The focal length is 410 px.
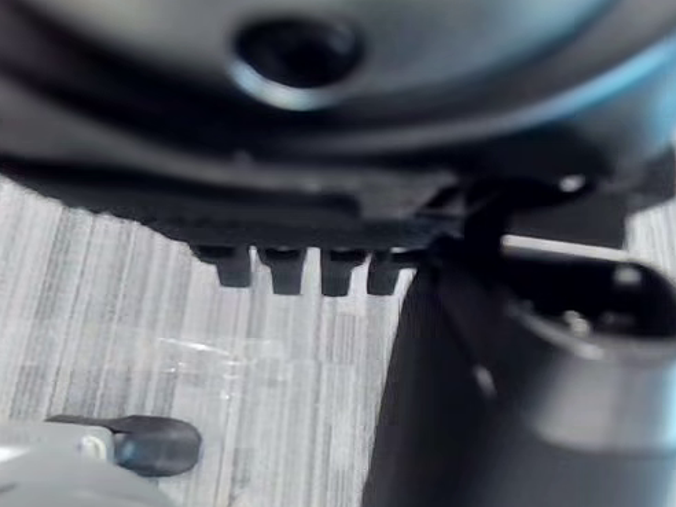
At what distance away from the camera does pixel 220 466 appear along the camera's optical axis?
21.22 inches

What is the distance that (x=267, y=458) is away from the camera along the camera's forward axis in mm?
556

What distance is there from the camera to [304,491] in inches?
22.00

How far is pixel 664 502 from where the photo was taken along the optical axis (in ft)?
0.144

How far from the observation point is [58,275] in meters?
0.548

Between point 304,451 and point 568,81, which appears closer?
point 568,81

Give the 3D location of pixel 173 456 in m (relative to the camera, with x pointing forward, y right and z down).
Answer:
(0.505, -0.215, 0.266)

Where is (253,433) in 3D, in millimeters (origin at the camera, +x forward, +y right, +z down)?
(558, -122, 259)

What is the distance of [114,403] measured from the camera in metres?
0.528

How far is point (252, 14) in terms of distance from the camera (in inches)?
1.50

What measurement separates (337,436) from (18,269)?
498 millimetres

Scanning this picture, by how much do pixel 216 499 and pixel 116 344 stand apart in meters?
0.255

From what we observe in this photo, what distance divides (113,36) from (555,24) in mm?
42

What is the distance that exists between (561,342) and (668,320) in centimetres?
1.6

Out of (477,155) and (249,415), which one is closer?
(477,155)

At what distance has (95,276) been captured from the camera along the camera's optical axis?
1.831ft

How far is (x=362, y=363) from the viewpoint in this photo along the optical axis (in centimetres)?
61.9

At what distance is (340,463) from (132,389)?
31.4 cm

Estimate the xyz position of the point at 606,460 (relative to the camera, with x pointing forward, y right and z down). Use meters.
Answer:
(0.039, 0.026, 0.020)

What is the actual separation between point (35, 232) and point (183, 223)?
2.039ft

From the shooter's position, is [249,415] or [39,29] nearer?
[39,29]
